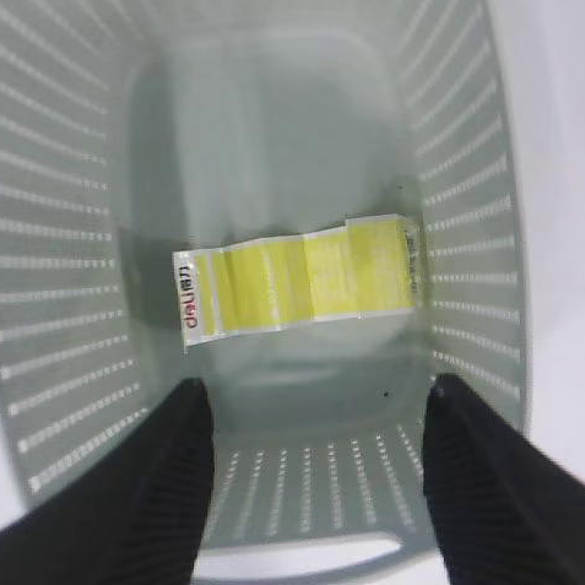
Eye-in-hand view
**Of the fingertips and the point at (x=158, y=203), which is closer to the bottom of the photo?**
the fingertips

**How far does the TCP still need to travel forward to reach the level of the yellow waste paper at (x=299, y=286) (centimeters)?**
12.7 cm

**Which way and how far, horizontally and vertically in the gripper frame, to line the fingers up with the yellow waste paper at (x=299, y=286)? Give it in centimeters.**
0.4 cm to the left, 3.8 cm down

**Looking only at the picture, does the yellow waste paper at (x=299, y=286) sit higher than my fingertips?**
yes

